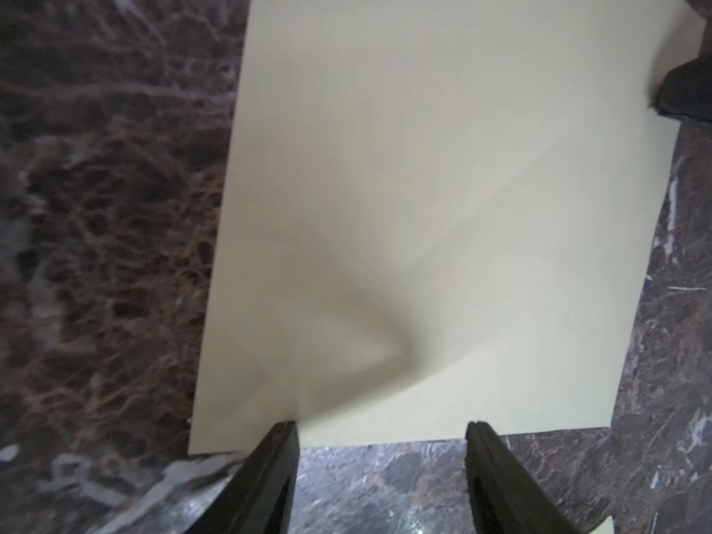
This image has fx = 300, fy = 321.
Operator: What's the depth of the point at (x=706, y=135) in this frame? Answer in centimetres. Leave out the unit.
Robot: 14.5
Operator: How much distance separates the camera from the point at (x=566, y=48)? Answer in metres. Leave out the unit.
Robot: 0.113
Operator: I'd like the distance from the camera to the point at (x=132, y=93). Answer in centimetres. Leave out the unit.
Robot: 7.8
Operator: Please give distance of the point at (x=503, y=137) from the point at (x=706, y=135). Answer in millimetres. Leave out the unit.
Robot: 139
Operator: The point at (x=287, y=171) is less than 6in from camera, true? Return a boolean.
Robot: true
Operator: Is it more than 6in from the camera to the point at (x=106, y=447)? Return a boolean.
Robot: false
